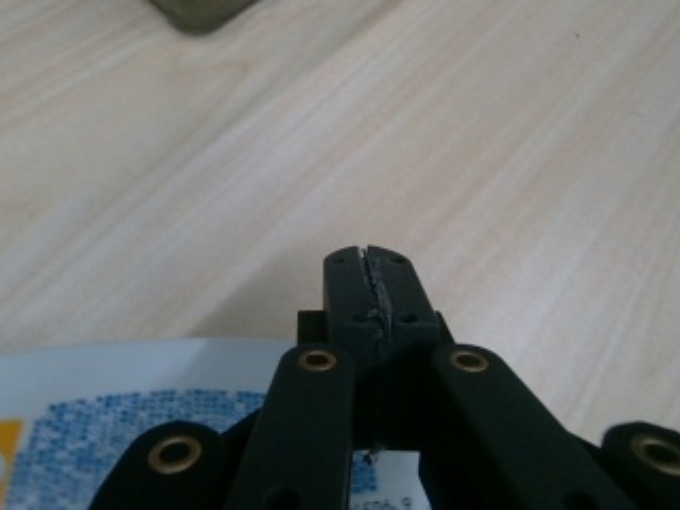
**Tell me the distance between the camera and pixel (117,105). Tell me briefly.**
Pixel (117,105) sits 5.5 in from the camera.

**How far is pixel (124,22) from me, looking through this camera? Use a full sentence.**
Relative to the camera, pixel (124,22) sits at a depth of 5.9 in.

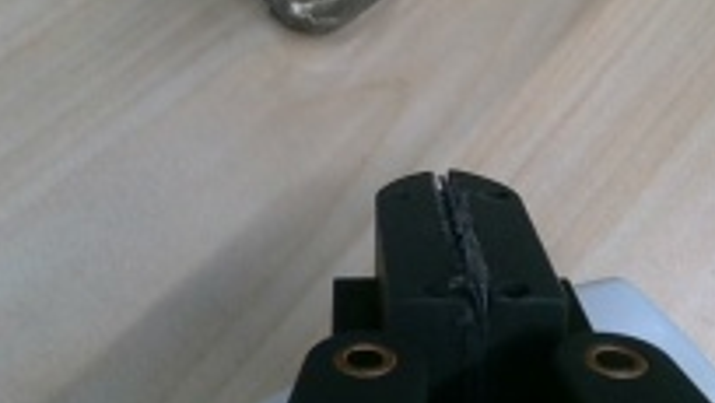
**Tell me the distance between the camera and pixel (569,247). Tell me briefly.**
Pixel (569,247) sits 5.6 in from the camera.

**How far is pixel (176,376) from me, looking through this camera? Use a full sentence.**
Relative to the camera, pixel (176,376) sits at a depth of 4.9 in.

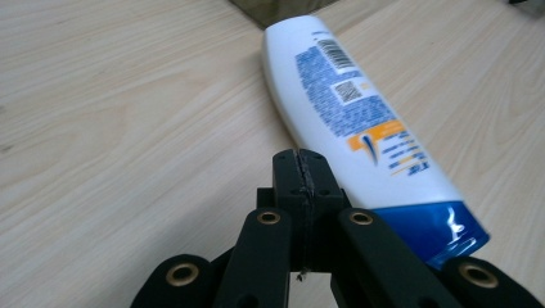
**Tell me the distance between the camera and pixel (220,94). Tell me briefly.**
Pixel (220,94) sits 7.3 in from the camera.

**How far is pixel (473,19) from me, looking through this camera? Use a full sentence.**
Relative to the camera, pixel (473,19) sits at a depth of 11.8 in.

